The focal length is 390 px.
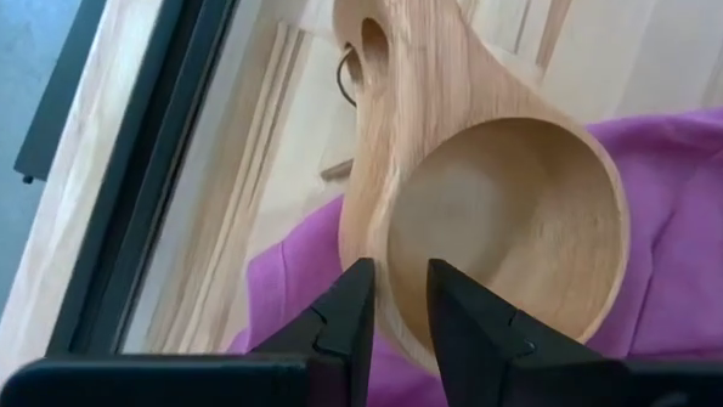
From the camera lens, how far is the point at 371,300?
0.08m

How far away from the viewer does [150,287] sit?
16.5cm

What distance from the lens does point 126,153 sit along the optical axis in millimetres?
142

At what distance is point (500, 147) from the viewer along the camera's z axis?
0.461ft

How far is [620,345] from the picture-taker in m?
0.18

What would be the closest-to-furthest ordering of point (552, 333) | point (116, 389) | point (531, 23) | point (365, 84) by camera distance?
point (116, 389) → point (552, 333) → point (365, 84) → point (531, 23)

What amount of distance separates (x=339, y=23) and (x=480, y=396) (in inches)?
4.94

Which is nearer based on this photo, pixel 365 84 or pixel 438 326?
pixel 438 326

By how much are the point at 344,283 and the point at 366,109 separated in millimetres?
62

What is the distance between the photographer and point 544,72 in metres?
0.19

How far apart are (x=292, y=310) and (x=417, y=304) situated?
0.154 feet

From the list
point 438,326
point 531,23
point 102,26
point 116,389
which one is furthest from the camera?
point 531,23

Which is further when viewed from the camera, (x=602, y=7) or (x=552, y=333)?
(x=602, y=7)

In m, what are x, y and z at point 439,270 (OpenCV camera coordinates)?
(0.019, 0.016, 0.094)

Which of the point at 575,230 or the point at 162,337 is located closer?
the point at 575,230

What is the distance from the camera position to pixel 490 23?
0.595ft

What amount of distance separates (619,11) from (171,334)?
258 mm

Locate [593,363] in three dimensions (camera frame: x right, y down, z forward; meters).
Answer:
(0.024, 0.016, 0.039)

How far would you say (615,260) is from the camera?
4.94 inches

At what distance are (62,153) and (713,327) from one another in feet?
1.00

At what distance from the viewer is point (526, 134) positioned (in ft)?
0.41

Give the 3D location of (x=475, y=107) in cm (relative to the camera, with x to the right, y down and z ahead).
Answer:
(3.1, -2.6, 10.7)

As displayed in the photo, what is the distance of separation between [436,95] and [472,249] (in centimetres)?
8.1
